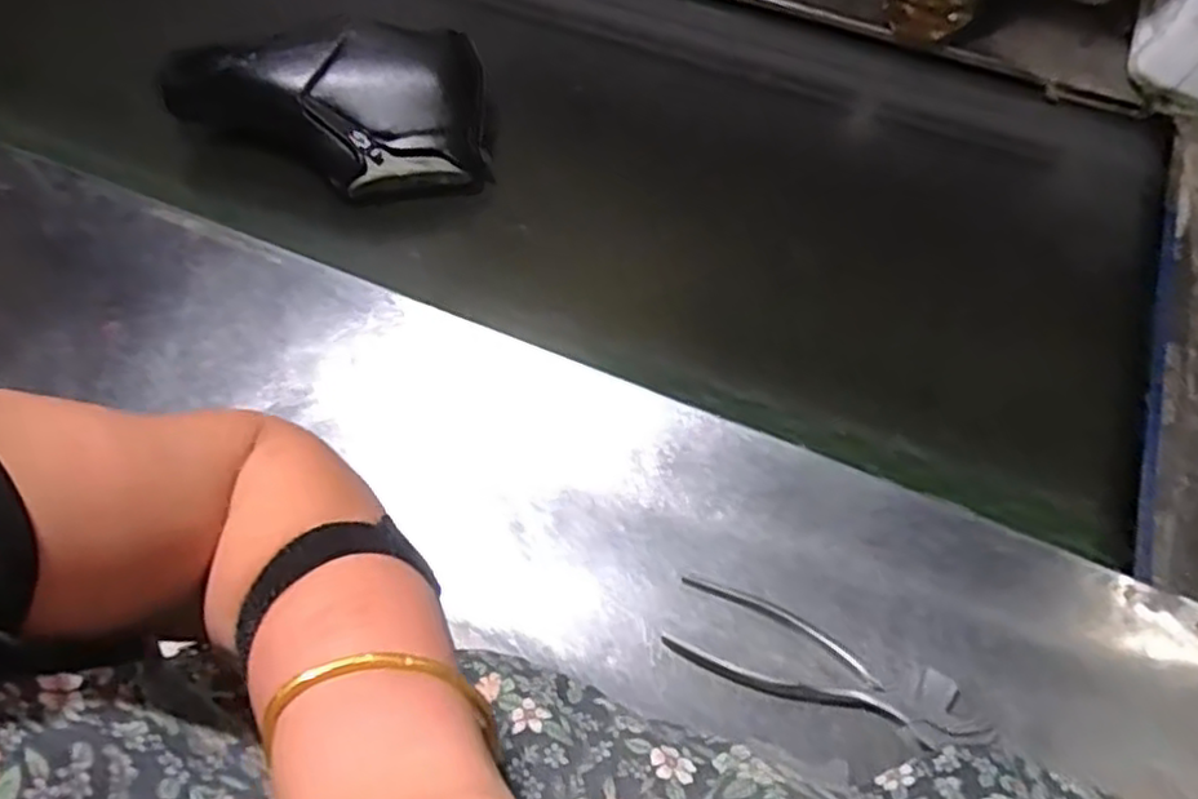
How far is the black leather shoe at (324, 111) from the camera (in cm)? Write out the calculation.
Edges: (166, 107), (483, 76)
Physical size across the line of sight ~ 27.8 cm
Apparent size = sqrt((483 - 166)**2 + (107 - 76)**2) = 319 px
Focal length ~ 850 px
Depth = focal length * physical size / apparent size = 850 * 27.8 / 319 = 74.1 cm
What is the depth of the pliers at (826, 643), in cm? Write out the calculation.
Edges: (668, 633), (957, 743)
Physical size across the line of sight ~ 19.1 cm
Apparent size = sqrt((957 - 668)**2 + (743 - 633)**2) = 309 px
Depth = focal length * physical size / apparent size = 850 * 19.1 / 309 = 52.5 cm
